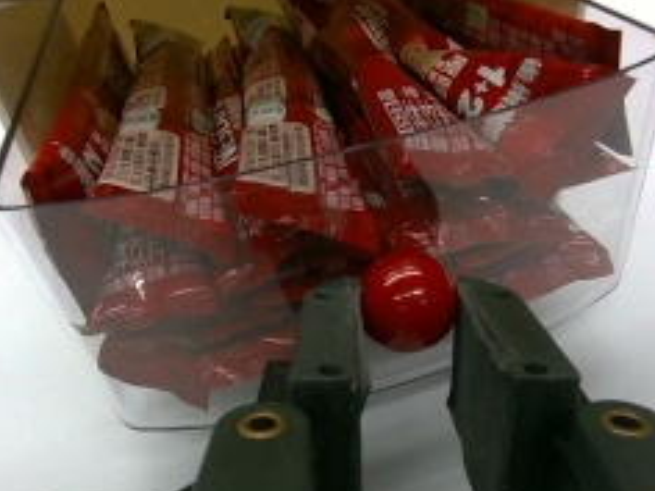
<question>Width of the glossy red ball knob please. [millimeters]</question>
<answer>15 mm</answer>
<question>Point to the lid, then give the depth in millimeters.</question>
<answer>not found</answer>
